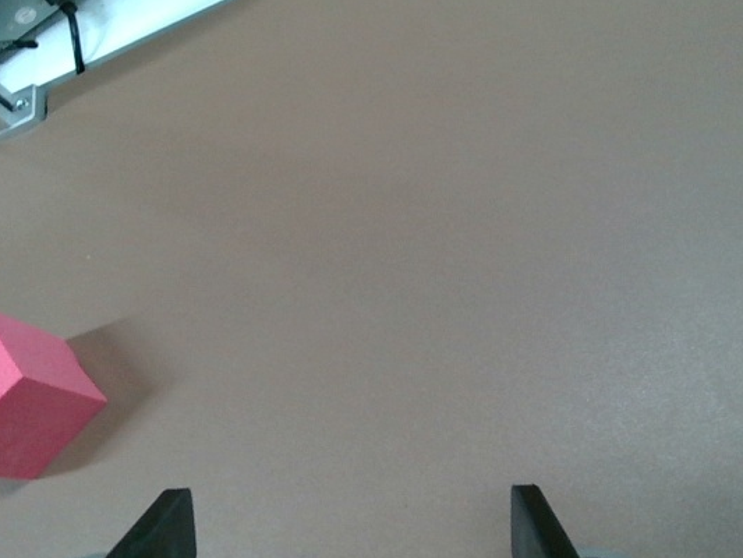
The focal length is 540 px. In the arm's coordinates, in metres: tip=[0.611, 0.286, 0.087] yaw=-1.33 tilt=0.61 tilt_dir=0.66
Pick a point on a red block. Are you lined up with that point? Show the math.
Red block: at (18, 396)
Where the gripper would land if it went straight down: (421, 511)
Gap right in the image ≈ -0.184 m
Gap up in the image ≈ 0.055 m
Image right, in the arm's axes = (cos(yaw), sin(yaw)) = (cos(-1.33), sin(-1.33)) = (0.238, -0.971)
Image up, in the arm's axes = (-sin(yaw), cos(yaw)) = (0.971, 0.238)
Move = gap right × image right + gap up × image up = -0.184 × (0.238, -0.971) + 0.055 × (0.971, 0.238) = (0.010, 0.192) m
Goal = tip + move = (0.611, 0.286) + (0.010, 0.192) = (0.621, 0.478) m
Distance to move = √(0.010² + 0.192²) = 0.192 m
Lined up (within 0.02 m)? 0.192 ≥ 0.02, so no
